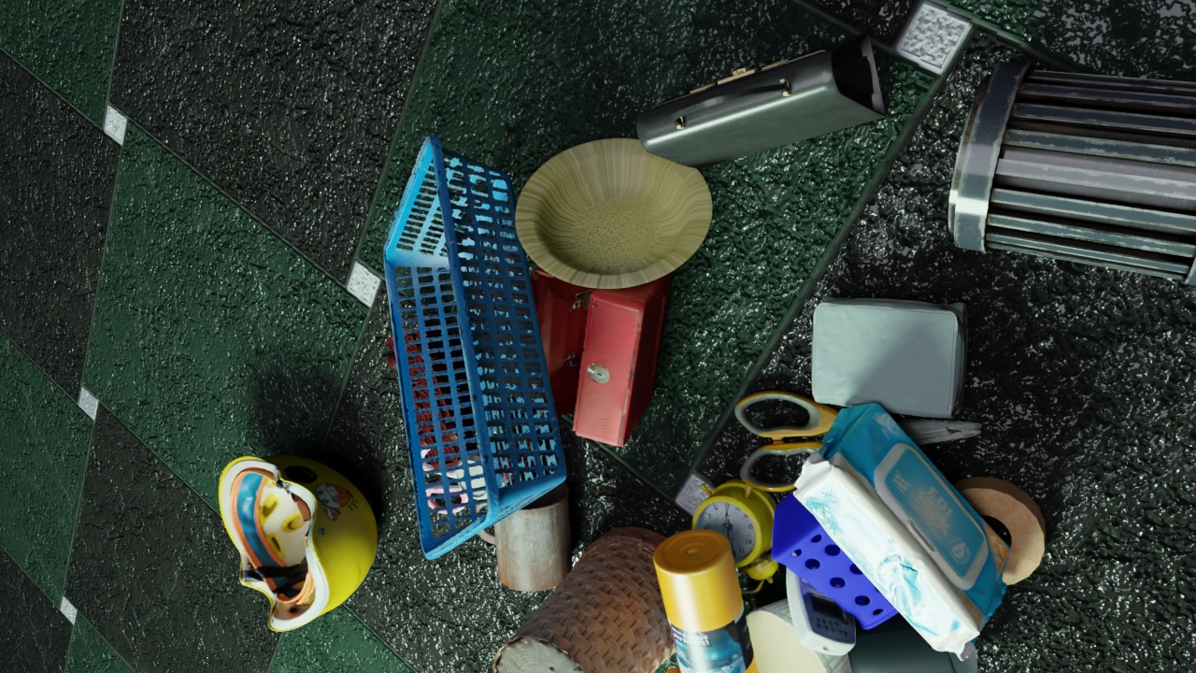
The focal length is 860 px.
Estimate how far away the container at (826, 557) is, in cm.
78.6
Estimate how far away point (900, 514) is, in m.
0.688
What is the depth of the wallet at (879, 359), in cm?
76.2
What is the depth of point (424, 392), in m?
0.994
